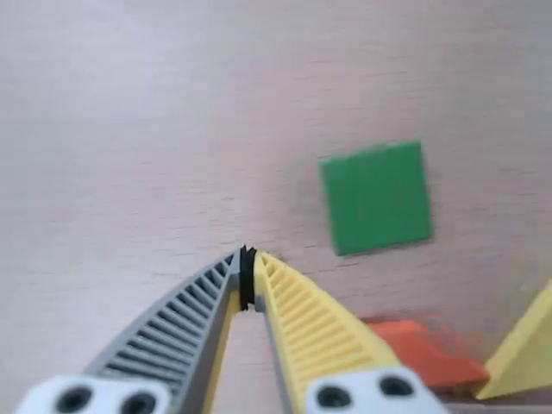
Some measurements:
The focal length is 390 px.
The green square, compared to the yellow triangle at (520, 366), appears on the left side in the image.
Sliding the green square over to the yellow triangle would move it in the image in this vertical direction: down.
